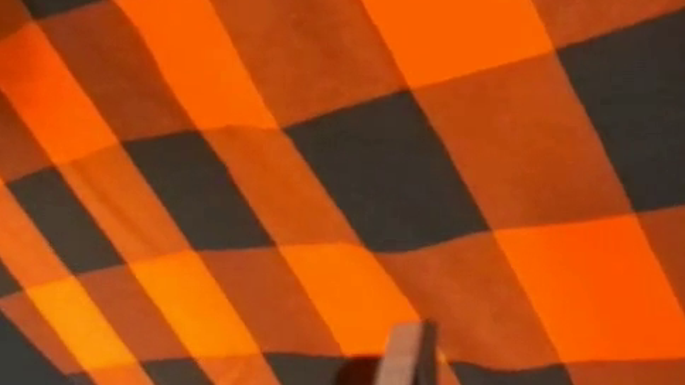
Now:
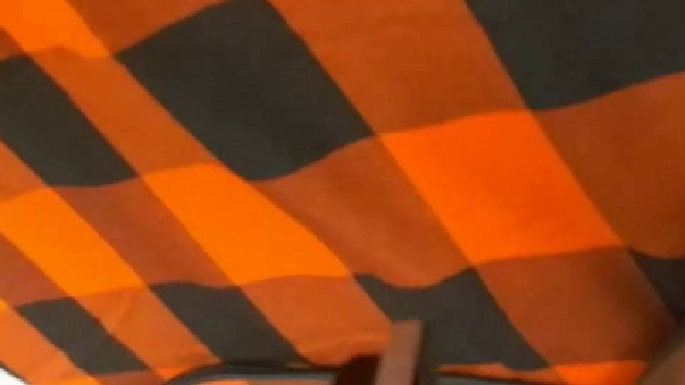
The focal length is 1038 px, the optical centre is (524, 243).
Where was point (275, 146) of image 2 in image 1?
[402, 229]
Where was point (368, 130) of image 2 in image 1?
[485, 225]
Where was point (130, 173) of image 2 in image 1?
[269, 242]
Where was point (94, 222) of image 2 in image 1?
[226, 287]
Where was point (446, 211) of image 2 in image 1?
[544, 305]
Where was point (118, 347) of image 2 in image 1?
out of view
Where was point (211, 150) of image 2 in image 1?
[347, 226]
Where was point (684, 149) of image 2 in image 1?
out of view
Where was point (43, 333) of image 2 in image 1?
out of view
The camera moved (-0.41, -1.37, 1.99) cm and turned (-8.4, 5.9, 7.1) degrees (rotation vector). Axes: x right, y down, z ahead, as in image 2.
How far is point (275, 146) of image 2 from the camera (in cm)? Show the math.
Match in image 1: (402, 229)
Lens distortion: small
Without the rotation = (402, 229) rotated by (8.4, -5.9, -7.1) degrees = (279, 97)
Parallax in y = 97 - 146 = -49 px
Pixels from centre = 97 - 243 = -146 px
Depth = (focal length · move down - pixels from centre · move ahead) / parallax = (1038 · (-1.37) - (-146) · 1.99) / (-49) = (-1422.06 - (-290.54)) / (-49) = -1131.52 / (-49) = 23.1 cm
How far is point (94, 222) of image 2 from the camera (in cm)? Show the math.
Match in image 1: (226, 287)
Lens distortion: small
Without the rotation = (226, 287) rotated by (8.4, -5.9, -7.1) degrees = (104, 178)
Parallax in y = 178 - 222 = -44 px
Pixels from centre = 178 - 243 = -65 px
Depth = (focal length · move down - pixels from centre · move ahead) / parallax = (1038 · (-1.37) - (-65) · 1.99) / (-44) = (-1422.06 - (-129.35)) / (-44) = -1292.71 / (-44) = 29.4 cm
